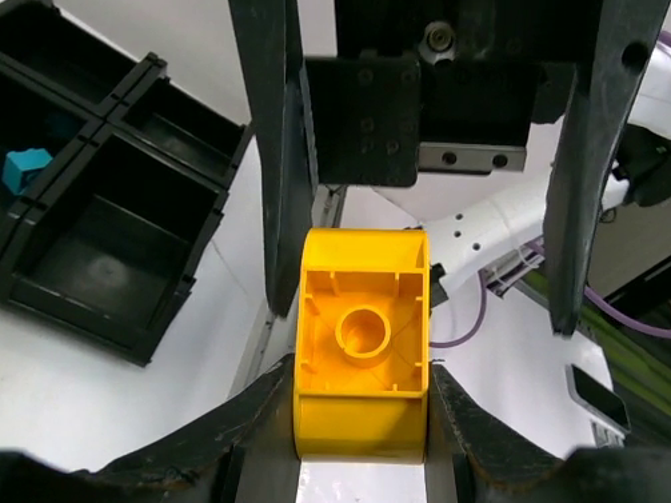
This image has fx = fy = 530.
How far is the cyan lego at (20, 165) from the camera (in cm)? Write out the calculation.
Physical size: about 3.9 cm
Opposite edges: (5, 182), (37, 148)
Apparent size = sqrt((37 - 5)^2 + (182 - 148)^2) = 47 px
Distance from the camera = focal length * physical size / apparent size = 530 * 3.9 / 47 = 44.0 cm
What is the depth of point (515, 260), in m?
0.85
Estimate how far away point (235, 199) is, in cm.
62.4
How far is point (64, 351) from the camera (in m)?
0.41
